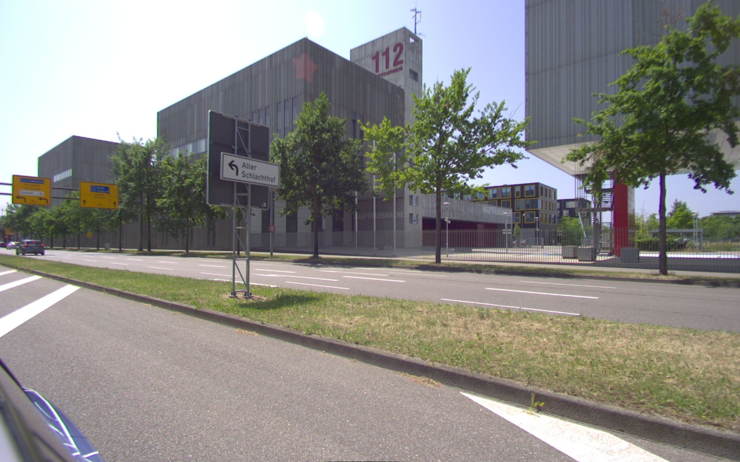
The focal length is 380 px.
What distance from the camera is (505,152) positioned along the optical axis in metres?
21.1

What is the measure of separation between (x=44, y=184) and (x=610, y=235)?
186ft

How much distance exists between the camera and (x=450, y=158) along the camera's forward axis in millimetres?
20755

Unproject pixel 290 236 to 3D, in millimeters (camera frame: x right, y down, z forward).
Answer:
(-7765, 683, 40209)

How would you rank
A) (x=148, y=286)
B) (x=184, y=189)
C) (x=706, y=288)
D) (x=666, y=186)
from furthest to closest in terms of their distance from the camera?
1. (x=184, y=189)
2. (x=666, y=186)
3. (x=706, y=288)
4. (x=148, y=286)

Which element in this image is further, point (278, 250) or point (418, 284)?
point (278, 250)

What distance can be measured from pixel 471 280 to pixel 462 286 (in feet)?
8.35

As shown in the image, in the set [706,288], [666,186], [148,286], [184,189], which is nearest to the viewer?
[148,286]

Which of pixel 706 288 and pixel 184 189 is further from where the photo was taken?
pixel 184 189

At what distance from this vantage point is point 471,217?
227 ft

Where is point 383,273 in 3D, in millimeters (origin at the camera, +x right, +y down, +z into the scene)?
(884, 1974, 17673)

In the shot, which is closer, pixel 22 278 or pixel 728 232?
pixel 22 278

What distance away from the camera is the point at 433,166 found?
20675mm

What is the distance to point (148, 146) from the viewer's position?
45560 mm

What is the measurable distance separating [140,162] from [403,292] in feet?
142

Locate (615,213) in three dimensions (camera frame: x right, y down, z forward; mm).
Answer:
(22041, -1339, 33776)

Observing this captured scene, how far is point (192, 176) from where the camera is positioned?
39.6 metres

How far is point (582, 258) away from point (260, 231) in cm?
3410

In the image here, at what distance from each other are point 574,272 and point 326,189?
51.3ft

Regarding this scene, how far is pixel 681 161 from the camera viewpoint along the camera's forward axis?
1454 centimetres

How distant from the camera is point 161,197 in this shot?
44533 mm

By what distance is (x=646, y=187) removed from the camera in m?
16.2

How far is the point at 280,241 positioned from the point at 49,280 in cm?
2742
